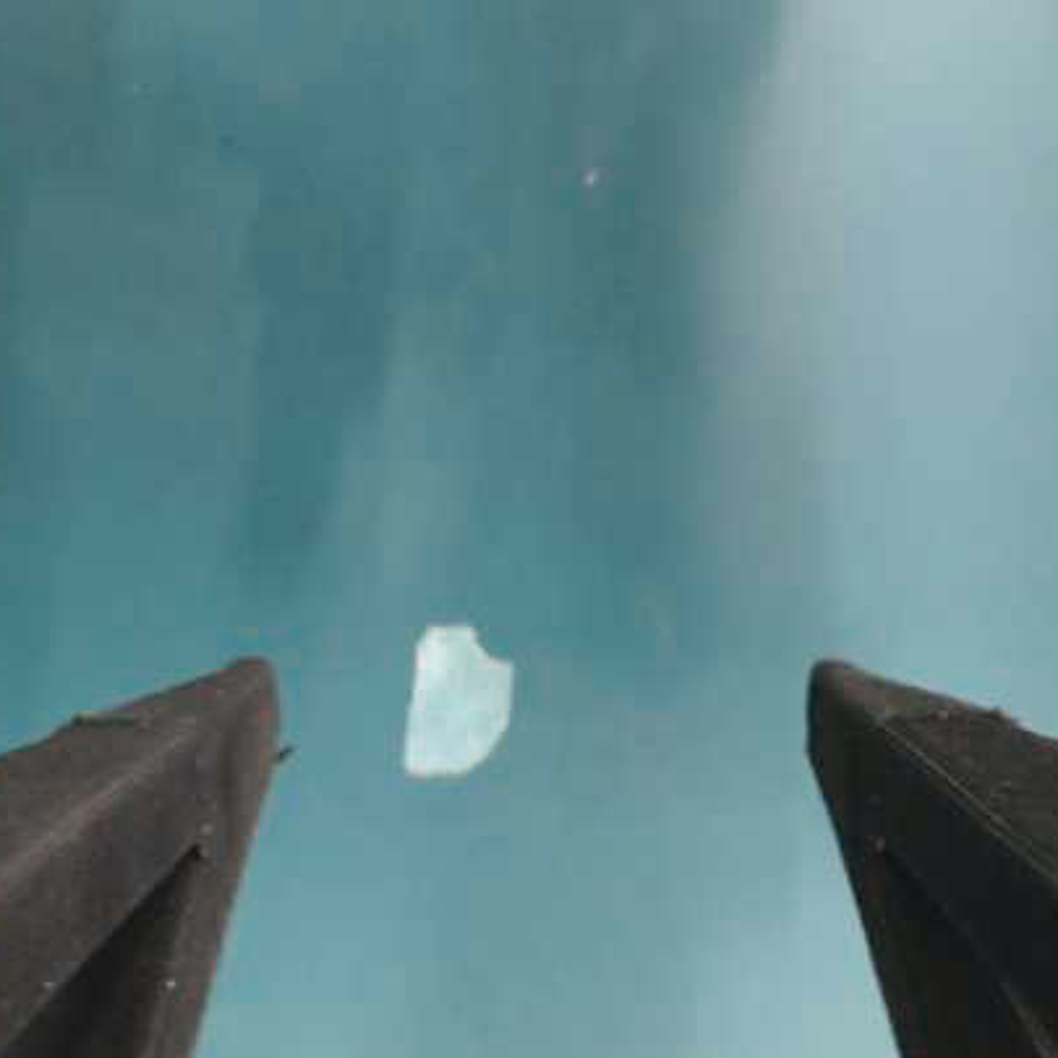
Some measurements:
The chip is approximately 0.012 metres in width.
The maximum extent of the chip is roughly 0.017 metres.
